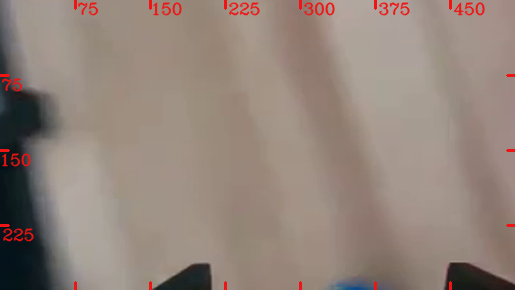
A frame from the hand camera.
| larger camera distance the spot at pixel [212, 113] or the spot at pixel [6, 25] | spot at pixel [6, 25] |
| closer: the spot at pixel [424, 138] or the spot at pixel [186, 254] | spot at pixel [424, 138] |
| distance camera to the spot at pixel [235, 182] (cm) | 23.6 |
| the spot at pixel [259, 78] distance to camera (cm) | 23.9 |
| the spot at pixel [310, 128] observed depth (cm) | 22.6 |
